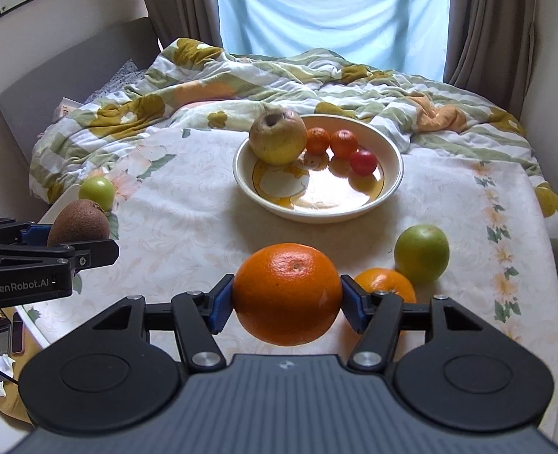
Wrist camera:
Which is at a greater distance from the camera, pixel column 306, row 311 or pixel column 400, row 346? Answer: pixel column 400, row 346
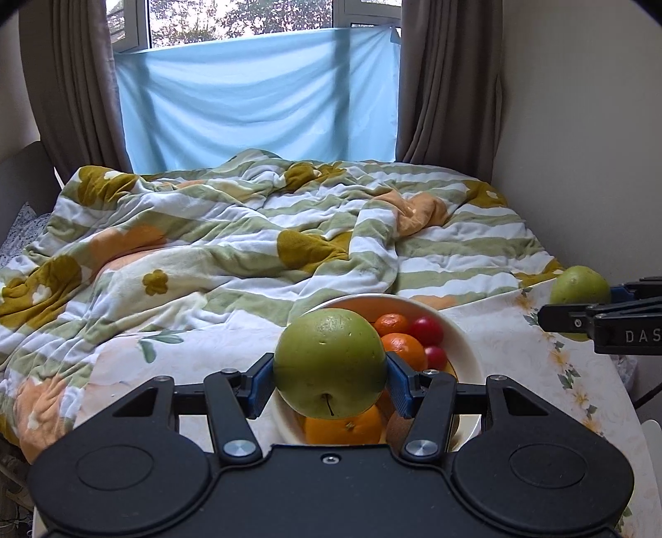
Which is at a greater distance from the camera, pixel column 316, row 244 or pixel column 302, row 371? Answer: pixel column 316, row 244
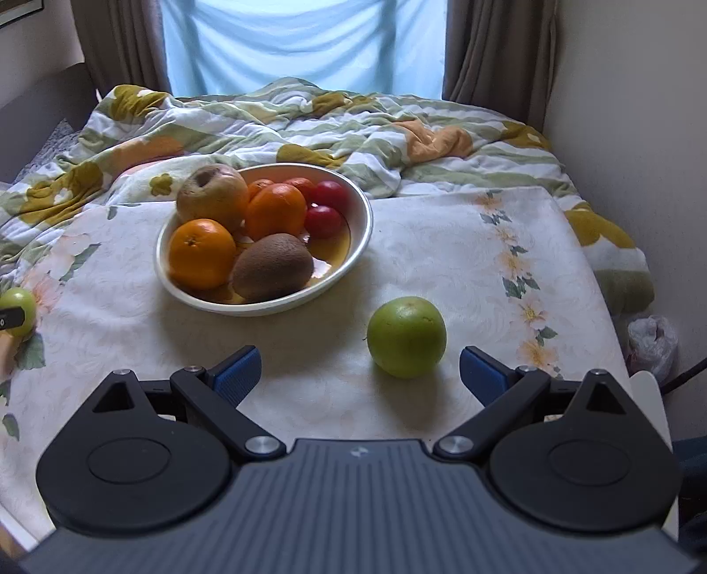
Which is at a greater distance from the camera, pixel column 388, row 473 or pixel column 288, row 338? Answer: pixel column 288, row 338
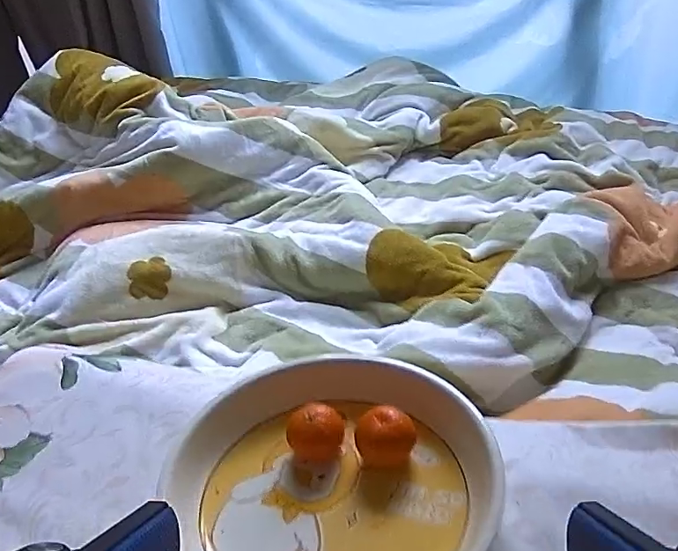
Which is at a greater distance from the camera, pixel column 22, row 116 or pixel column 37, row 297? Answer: pixel column 22, row 116
